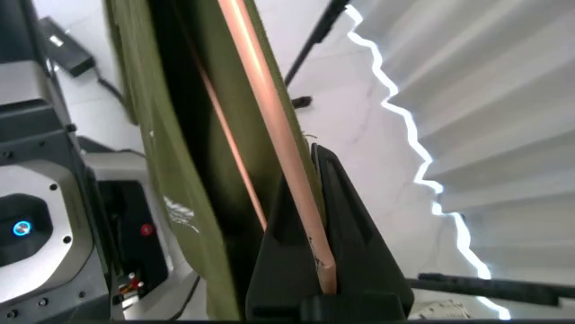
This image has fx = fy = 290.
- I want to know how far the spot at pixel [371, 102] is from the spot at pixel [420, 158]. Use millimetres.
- Approx. 379 mm
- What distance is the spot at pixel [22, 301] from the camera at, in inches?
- Approx. 11.4 in
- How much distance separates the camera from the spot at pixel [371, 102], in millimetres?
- Approx. 1458 mm
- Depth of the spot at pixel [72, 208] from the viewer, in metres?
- Approx. 0.318 m
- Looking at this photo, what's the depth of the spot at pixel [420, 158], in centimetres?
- Approx. 145.5 cm
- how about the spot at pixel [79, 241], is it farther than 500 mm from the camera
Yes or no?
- No
